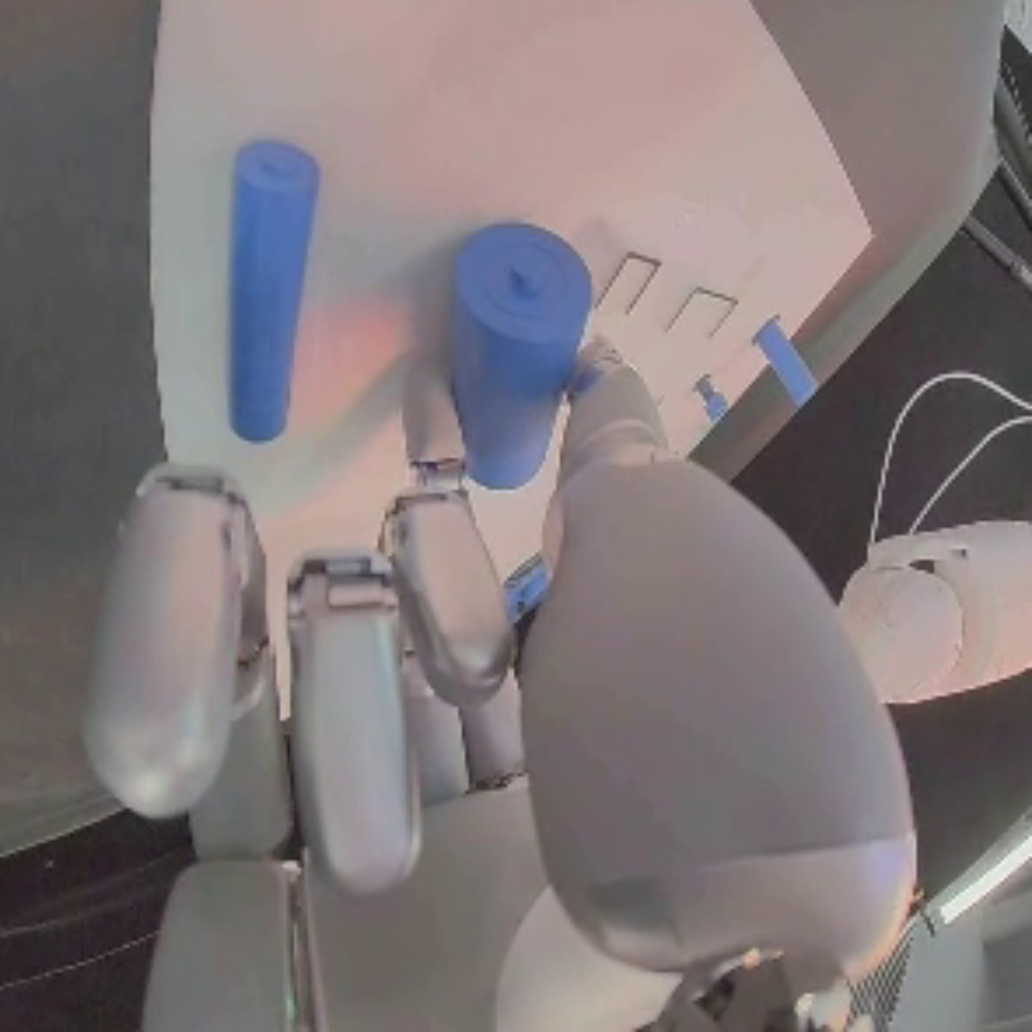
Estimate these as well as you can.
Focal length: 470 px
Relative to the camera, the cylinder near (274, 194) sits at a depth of 6 cm.
